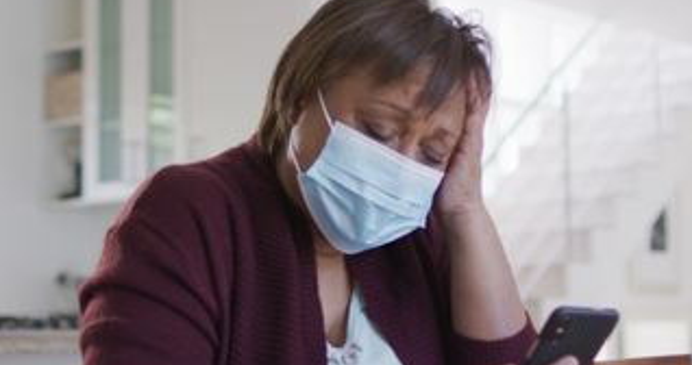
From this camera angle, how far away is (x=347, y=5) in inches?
60.1

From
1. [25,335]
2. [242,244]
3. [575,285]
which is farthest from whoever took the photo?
[575,285]

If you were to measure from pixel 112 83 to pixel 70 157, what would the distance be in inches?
18.1

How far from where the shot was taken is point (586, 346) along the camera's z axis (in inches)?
47.3

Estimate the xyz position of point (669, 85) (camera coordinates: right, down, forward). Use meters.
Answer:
(1.83, -0.55, 8.25)

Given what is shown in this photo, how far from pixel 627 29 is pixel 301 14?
333 centimetres

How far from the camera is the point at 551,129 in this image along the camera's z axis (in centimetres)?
787

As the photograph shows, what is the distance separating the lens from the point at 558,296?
725 cm

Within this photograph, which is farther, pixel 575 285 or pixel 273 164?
pixel 575 285

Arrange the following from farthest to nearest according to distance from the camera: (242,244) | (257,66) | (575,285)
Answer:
(575,285), (257,66), (242,244)

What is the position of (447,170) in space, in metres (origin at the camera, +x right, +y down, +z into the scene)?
(0.12, -0.01, 1.69)

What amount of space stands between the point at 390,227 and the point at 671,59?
7.04m

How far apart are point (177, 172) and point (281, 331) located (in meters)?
0.19

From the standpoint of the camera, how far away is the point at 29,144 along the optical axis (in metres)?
5.94

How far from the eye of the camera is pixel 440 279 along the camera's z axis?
172 centimetres

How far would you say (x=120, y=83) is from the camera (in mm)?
5748

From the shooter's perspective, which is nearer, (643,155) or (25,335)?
(25,335)

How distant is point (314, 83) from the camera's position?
1.54m

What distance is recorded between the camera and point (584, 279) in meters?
7.23

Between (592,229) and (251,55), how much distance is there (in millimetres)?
2585

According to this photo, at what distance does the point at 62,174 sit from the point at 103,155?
0.35m

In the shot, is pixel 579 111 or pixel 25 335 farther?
pixel 579 111

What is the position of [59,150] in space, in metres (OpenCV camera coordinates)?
(-1.19, -0.13, 6.05)
